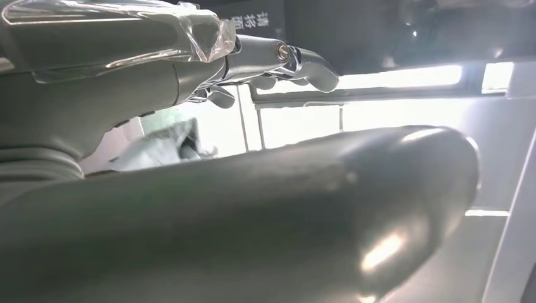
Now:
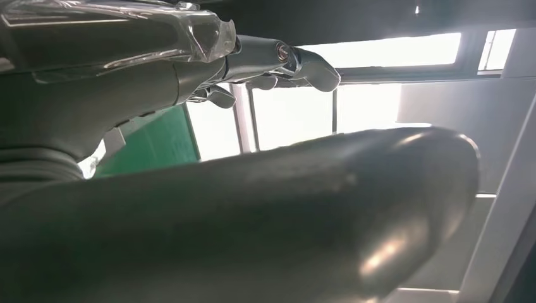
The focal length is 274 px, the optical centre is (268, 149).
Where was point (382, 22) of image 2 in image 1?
[377, 60]
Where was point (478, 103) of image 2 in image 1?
[483, 121]
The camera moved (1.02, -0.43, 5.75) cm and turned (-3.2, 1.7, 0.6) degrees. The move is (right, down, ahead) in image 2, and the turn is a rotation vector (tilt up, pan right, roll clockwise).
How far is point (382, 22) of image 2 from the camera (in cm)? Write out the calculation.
Match in image 1: (377, 60)
Lens distortion: small
Without the rotation = (377, 60) rotated by (3.2, -1.7, -0.6) degrees = (369, 43)
Parallax in y = 43 − 22 = 21 px
Pixels from centre = 43 − 149 = -106 px
Depth = (focal length × move down − pixels from centre × move ahead) / parallax = (274 × (-0.43) − (-106) × 5.75) / 21 = (-117.82 − (-609.5)) / 21 = 491.68 / 21 = 23.4 cm
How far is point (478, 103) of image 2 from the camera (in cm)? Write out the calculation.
Match in image 1: (483, 121)
Lens distortion: small
Without the rotation = (483, 121) rotated by (3.2, -1.7, -0.6) degrees = (471, 104)
Parallax in x = 471 − 478 = -7 px, too small to triangulate
Estimated depth ≈ 162.2 cm
